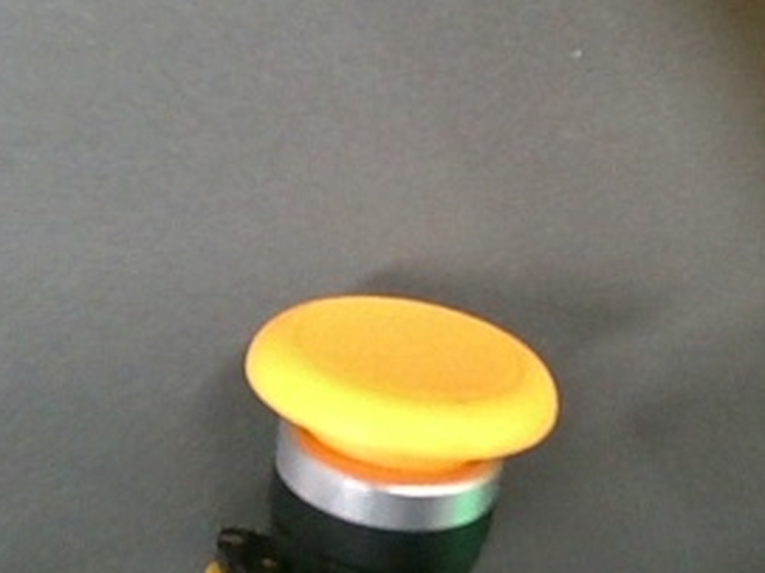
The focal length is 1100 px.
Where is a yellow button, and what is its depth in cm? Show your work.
Pixel: (410, 385)
Edge pixels: (248, 351), (554, 419)
Apparent span = √((554 - 248)² + (419 - 351)²) = 313 px
Actual span ≈ 3.8 cm
Distance from the camera = focal length × actual span / apparent span = 1100 × 3.8 / 313 = 13.4 cm
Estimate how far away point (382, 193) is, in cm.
15.5
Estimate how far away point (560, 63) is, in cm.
15.1
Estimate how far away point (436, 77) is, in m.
0.151
